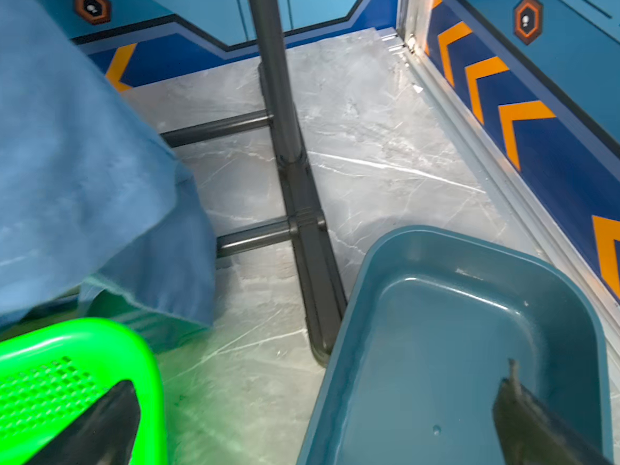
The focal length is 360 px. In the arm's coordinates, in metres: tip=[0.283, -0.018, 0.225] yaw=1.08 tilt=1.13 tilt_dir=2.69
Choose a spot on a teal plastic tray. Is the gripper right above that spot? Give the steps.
Teal plastic tray: at (368, 270)
Going straight down, the gripper lands at: (346, 459)
Error right in the image ~ 0.025 m
Error up in the image ~ 0.112 m
Image right, in the arm's axes = (cos(yaw), sin(yaw)) = (cos(1.08), sin(1.08)) = (0.471, 0.882)
Image up, in the arm's axes = (-sin(yaw), cos(yaw)) = (-0.882, 0.471)
Move = error right * image right + error up * image up = 0.025 * (0.471, 0.882) + 0.112 * (-0.882, 0.471) = (-0.087, 0.075) m
New position = tip + move = (0.283, -0.018) + (-0.087, 0.075) = (0.196, 0.057) m
Length of the move = sqrt((-0.087)**2 + 0.075**2) = 0.115 m
Lined up (within 0.02 m)? 0.115 >= 0.02, so no
